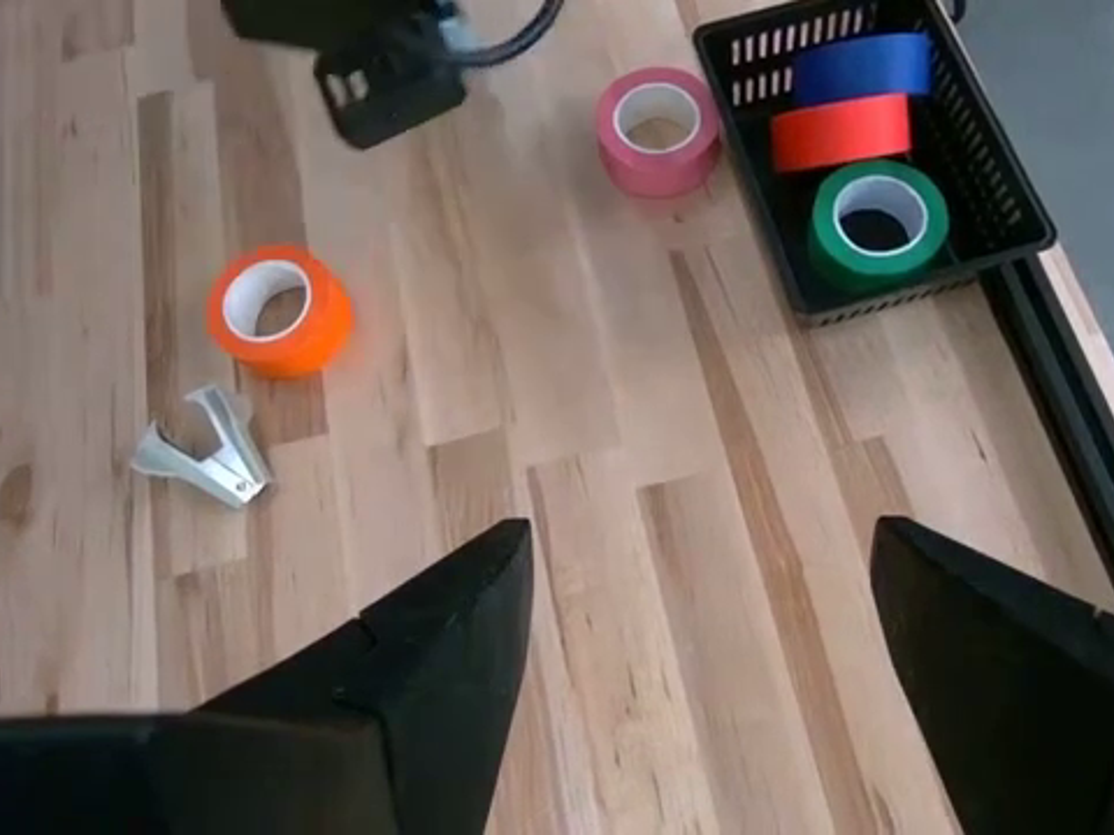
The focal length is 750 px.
In the camera image, is the pink tape roll located at [657, 93] up or down from the orange tape roll located at [291, 351]?
A) up
B) down
A
Quick check: is the orange tape roll located at [291, 351] narrow enough for fingers that open to 9 centimeters?
A) Yes
B) No
A
The black basket located at [1003, 230] is the target. Which way does the pink tape roll located at [657, 93] have to move in the image to reach it, right or left?
A) left
B) right
B
The pink tape roll located at [657, 93] stays put; if you carried the orange tape roll located at [291, 351] there, would you move it right or left across the image?
A) right
B) left
A
If the black basket located at [1003, 230] were slid to the pink tape roll located at [657, 93], which way would it move in the image, down or up?
A) down
B) up
B
